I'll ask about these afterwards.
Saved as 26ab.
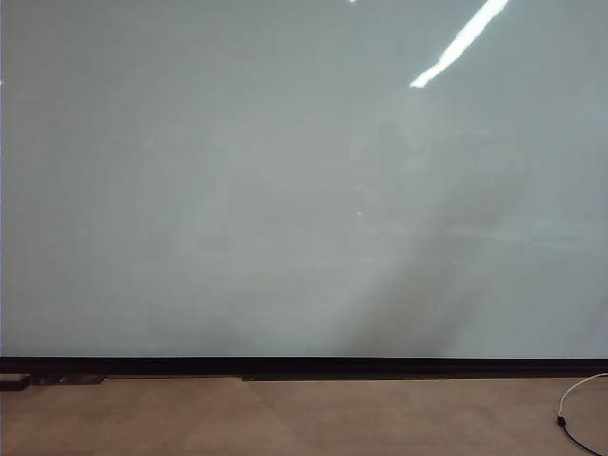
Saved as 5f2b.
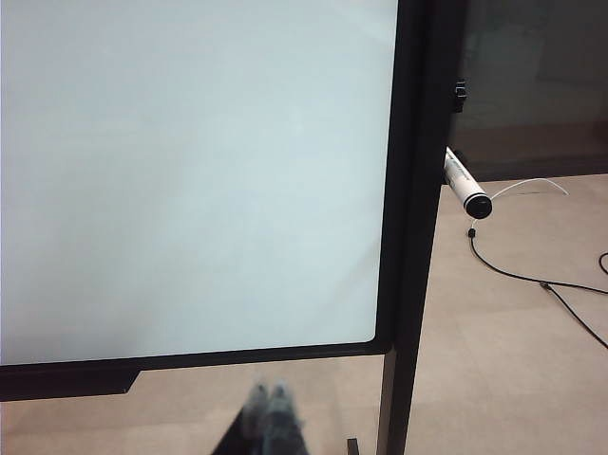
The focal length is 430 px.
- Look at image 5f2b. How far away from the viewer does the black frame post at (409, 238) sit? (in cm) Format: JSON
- {"value_cm": 32.3}
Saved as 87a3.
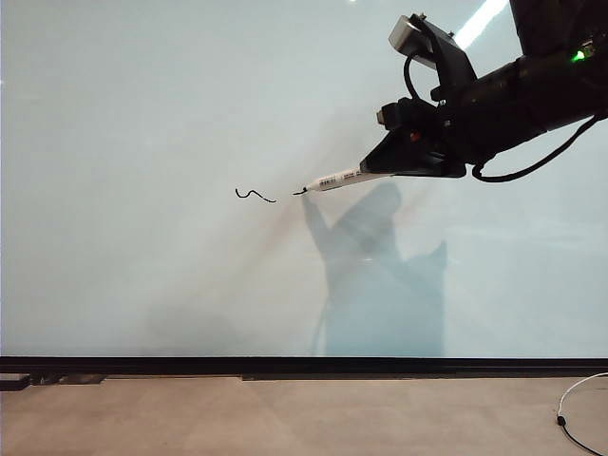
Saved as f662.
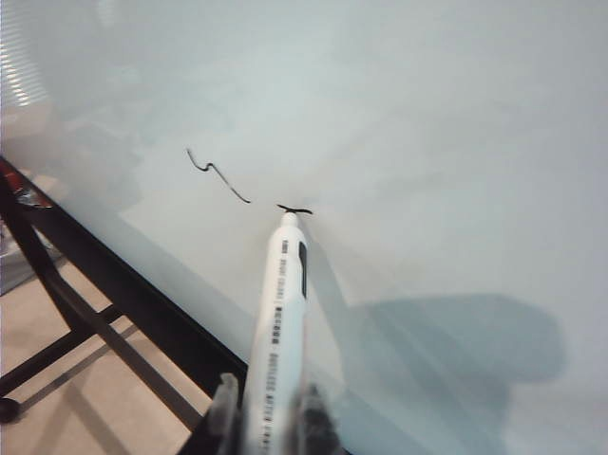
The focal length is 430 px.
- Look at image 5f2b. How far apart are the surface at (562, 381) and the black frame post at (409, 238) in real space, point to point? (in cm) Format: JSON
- {"value_cm": 110.7}
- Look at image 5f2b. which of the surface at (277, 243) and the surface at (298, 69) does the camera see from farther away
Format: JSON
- {"value": "surface at (277, 243)"}
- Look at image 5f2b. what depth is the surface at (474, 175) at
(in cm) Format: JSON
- {"value_cm": 208.7}
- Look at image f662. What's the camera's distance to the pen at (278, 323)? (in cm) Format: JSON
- {"value_cm": 11.2}
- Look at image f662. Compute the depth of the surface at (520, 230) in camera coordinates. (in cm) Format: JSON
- {"value_cm": 13.1}
